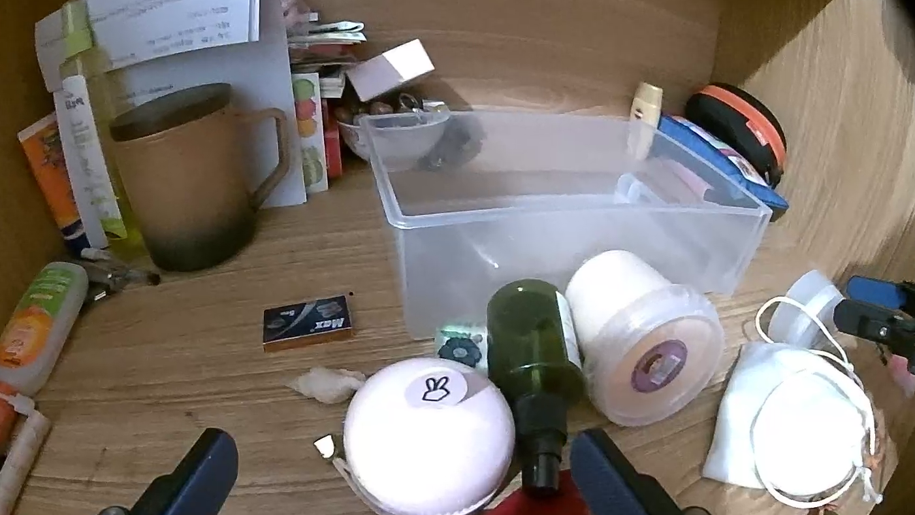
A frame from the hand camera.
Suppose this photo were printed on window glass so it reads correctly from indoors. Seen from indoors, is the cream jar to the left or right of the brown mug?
Right.
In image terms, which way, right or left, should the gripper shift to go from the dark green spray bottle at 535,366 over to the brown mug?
Left.
